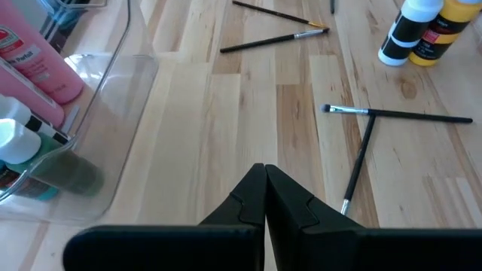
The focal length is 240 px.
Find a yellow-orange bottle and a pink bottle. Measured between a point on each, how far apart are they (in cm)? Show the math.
Yellow-orange bottle: at (422, 53), depth ≈ 28.4 cm
Pink bottle: at (27, 51), depth ≈ 24.7 cm
Gap in the image plane ≈ 43.3 cm
Depth gap = 28.4 - 24.7 = 3.7 cm
Distance = sqrt(gap in the image plane^2 + depth gap^2) = sqrt(43.3^2 + 3.7^2) = 43.5 cm
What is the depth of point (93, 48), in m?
0.36
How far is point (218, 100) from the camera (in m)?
0.30
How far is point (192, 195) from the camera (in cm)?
24.1
